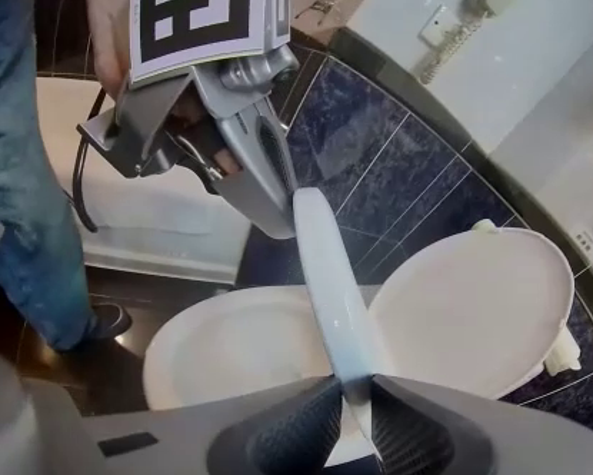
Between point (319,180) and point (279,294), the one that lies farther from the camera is point (319,180).
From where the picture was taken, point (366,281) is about 100.4 centimetres away.
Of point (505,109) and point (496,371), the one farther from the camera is point (505,109).
